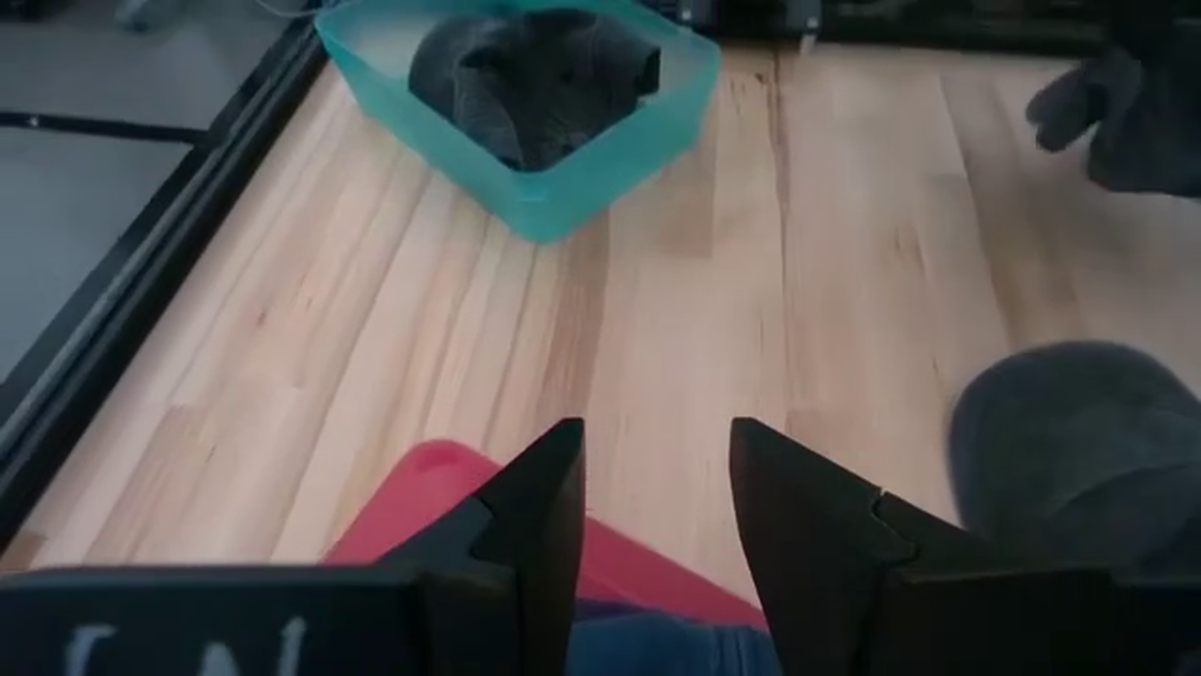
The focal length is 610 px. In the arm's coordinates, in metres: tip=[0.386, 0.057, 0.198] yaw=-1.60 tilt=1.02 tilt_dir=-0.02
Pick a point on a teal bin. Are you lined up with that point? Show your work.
Teal bin: at (565, 196)
Spot straight below the gripper: (646, 602)
Gap right in the image ≈ -0.039 m
Gap up in the image ≈ 0.266 m
Image right, in the arm's axes = (cos(yaw), sin(yaw)) = (cos(-1.60), sin(-1.60)) = (-0.029, -1.000)
Image up, in the arm's axes = (-sin(yaw), cos(yaw)) = (1.000, -0.029)
Move = gap right × image right + gap up × image up = -0.039 × (-0.029, -1.000) + 0.266 × (1.000, -0.029) = (0.267, 0.031) m
Goal = tip + move = (0.386, 0.057) + (0.267, 0.031) = (0.653, 0.088) m
Length of the move = √(0.267² + 0.031²) = 0.269 m
Lined up (within 0.02 m)? 0.269 ≥ 0.02, so no
